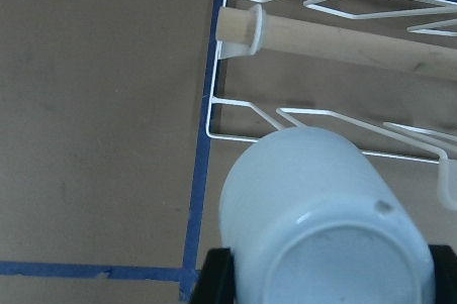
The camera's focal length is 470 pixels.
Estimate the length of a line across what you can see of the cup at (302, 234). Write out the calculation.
Actual size ≈ 6.5 cm
Opposite edges: (221, 234), (420, 234)
Apparent size = 420 - 221 = 199 px
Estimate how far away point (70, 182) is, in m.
0.329
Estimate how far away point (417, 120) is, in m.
0.384
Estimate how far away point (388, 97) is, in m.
0.377
